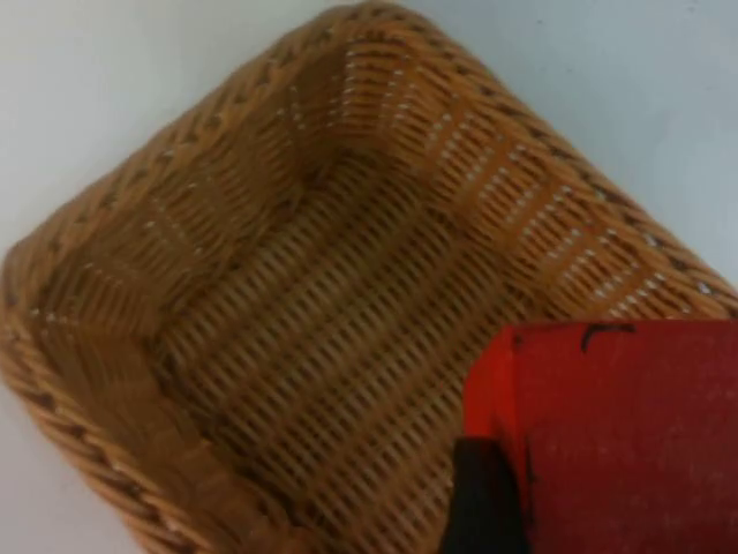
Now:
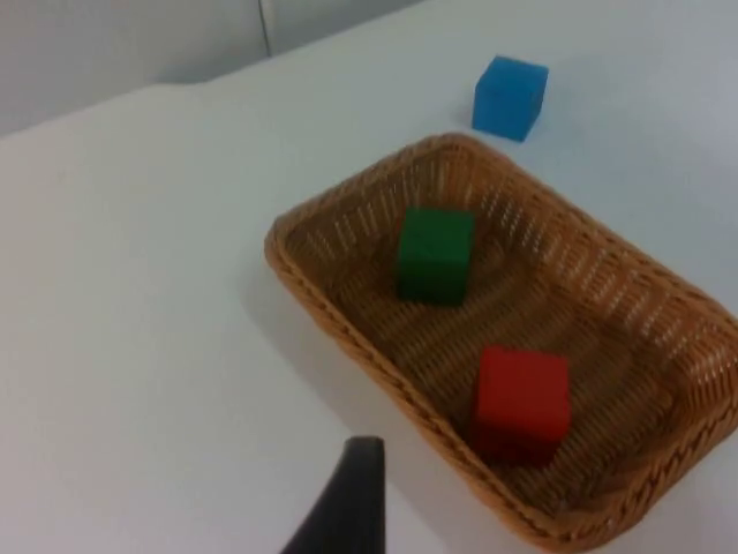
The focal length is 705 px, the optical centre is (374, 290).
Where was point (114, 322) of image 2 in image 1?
out of view
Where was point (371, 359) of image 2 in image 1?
out of view
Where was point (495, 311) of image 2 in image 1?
[461, 362]
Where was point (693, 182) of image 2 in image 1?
out of view
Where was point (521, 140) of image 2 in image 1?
out of view
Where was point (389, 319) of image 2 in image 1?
[275, 399]
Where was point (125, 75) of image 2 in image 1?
out of view
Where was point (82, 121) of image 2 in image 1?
out of view
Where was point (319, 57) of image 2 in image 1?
out of view
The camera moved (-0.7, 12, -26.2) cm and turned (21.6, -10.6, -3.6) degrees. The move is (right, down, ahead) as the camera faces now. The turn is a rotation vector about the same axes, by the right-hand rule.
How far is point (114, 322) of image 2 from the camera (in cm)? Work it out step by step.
Match in image 1: out of view, so can't triangulate
Depth ~ 52.5 cm
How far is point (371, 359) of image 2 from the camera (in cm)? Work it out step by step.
Match in image 1: out of view, so can't triangulate
Depth ~ 42.2 cm
